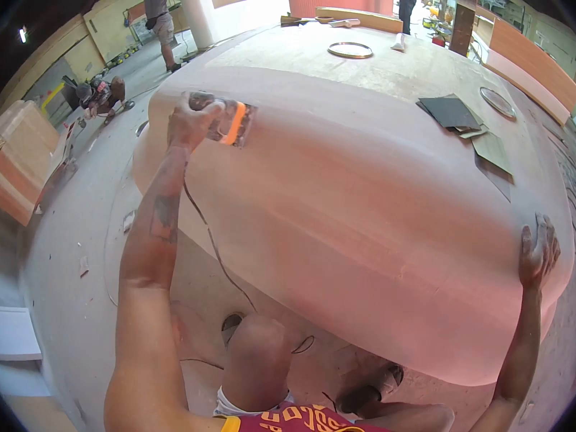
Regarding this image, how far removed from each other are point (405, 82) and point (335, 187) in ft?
1.20

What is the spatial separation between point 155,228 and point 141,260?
0.05m

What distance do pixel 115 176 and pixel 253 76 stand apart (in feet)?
4.72

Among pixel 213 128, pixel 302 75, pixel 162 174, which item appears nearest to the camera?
pixel 162 174

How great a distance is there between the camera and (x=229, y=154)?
514 mm

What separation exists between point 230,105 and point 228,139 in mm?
75

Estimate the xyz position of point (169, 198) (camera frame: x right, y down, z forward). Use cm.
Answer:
(-17.7, -2.6, 29.7)

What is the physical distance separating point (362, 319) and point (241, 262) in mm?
333

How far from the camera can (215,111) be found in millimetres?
338

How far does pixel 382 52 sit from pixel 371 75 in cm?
22.0

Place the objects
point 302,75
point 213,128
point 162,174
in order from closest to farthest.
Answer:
1. point 162,174
2. point 213,128
3. point 302,75

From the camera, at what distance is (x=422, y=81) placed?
0.43m

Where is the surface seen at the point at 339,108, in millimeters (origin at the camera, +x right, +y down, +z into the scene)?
(103, -215, 396)

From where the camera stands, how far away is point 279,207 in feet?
1.58

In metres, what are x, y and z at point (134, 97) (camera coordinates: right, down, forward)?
(-1.906, -1.459, 1.950)

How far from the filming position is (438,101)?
1.253 feet

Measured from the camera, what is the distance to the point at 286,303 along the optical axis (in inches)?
20.54

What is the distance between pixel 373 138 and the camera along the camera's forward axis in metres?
0.35

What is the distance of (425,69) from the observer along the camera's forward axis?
46.9 centimetres

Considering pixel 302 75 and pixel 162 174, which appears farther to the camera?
pixel 302 75

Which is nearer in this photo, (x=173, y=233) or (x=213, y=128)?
(x=173, y=233)

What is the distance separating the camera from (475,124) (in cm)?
33.7
